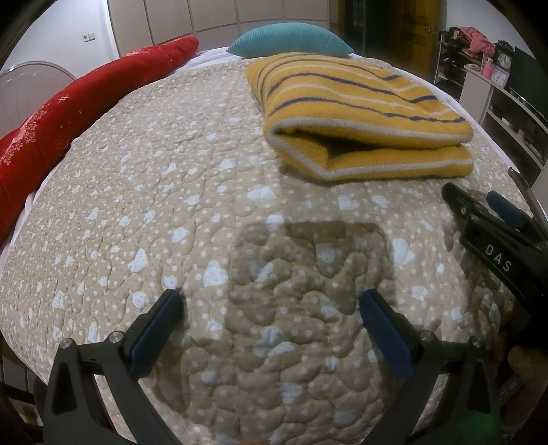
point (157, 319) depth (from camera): 0.078 metres
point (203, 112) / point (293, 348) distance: 0.300 metres
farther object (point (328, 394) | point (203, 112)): point (203, 112)
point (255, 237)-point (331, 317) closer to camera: point (331, 317)
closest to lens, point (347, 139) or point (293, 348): point (293, 348)
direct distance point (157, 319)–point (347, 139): 0.148 metres
